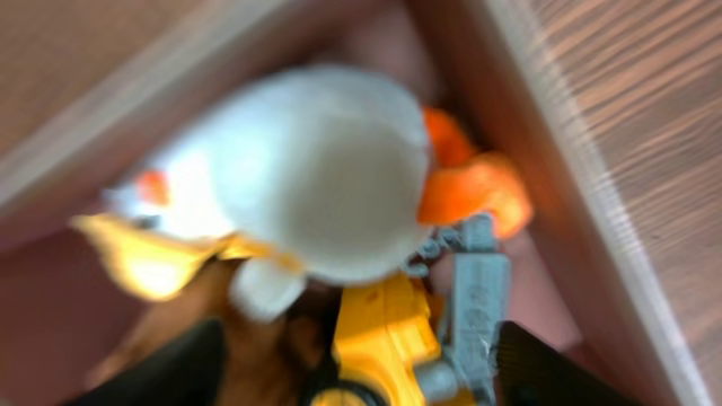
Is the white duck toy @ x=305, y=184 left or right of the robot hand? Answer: Left.
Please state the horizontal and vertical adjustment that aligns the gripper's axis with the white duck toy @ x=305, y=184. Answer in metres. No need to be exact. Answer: Left: 0.02 m; up: 0.03 m.
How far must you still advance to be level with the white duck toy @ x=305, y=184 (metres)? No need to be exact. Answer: 0.03 m.
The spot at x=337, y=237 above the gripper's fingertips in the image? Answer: Yes.
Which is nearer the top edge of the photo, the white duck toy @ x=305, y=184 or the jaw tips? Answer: The white duck toy @ x=305, y=184.
